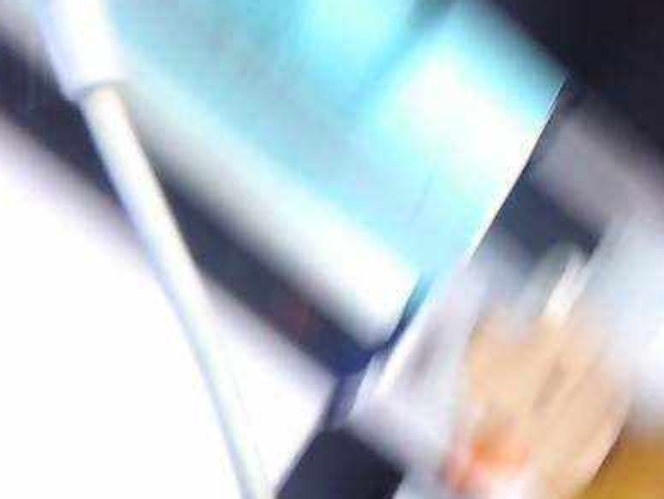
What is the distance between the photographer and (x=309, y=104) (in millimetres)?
357

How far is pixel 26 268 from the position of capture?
385mm

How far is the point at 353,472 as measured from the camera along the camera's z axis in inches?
16.94

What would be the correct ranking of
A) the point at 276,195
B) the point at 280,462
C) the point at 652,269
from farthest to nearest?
the point at 652,269 > the point at 280,462 > the point at 276,195

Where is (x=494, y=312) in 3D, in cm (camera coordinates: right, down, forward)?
(8.5, 3.3, 40.2)

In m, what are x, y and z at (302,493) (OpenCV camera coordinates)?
(-0.016, 0.129, 0.416)

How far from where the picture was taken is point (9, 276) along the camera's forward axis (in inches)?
14.98

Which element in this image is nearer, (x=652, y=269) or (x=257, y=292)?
(x=257, y=292)

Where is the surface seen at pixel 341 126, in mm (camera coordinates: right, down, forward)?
(4, -58, 362)

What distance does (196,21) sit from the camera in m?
0.34

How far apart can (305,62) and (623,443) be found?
281 millimetres

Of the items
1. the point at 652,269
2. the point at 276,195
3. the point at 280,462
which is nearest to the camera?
the point at 276,195

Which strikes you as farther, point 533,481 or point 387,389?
point 387,389

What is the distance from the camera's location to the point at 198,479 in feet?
1.30

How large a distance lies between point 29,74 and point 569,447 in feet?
1.07

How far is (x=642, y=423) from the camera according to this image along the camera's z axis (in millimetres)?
444

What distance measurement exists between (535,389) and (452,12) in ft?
0.67

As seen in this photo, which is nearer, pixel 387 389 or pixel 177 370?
pixel 177 370

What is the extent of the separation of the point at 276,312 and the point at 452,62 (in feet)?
0.53

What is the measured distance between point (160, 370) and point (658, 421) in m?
0.28

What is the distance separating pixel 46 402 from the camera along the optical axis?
1.231ft

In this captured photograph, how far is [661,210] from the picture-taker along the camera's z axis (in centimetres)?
56.8

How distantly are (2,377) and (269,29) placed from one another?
0.669 feet
